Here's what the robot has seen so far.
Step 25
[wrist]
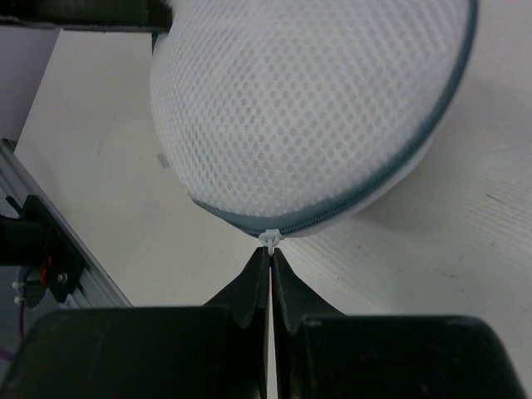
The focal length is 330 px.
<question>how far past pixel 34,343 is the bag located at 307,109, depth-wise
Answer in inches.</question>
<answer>approximately 3.8 inches</answer>
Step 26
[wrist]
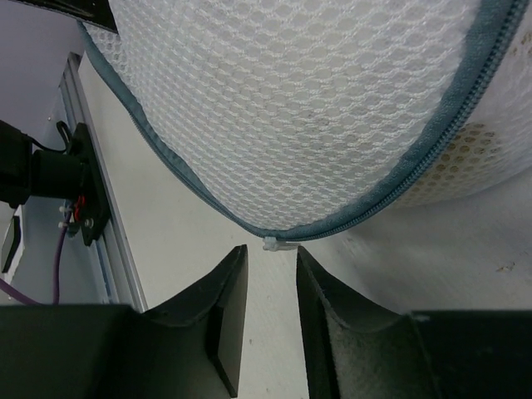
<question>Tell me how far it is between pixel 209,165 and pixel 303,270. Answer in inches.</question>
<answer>approximately 1.9 inches</answer>
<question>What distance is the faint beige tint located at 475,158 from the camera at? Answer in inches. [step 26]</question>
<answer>approximately 3.8 inches</answer>
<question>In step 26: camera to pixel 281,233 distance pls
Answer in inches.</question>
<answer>approximately 4.6 inches</answer>
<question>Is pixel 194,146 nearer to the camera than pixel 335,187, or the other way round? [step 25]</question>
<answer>pixel 335,187</answer>
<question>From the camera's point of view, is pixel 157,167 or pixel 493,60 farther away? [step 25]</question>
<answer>pixel 157,167</answer>
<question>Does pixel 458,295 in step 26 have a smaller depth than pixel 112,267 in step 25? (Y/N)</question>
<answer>Y</answer>
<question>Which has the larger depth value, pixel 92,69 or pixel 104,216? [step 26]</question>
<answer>pixel 92,69</answer>
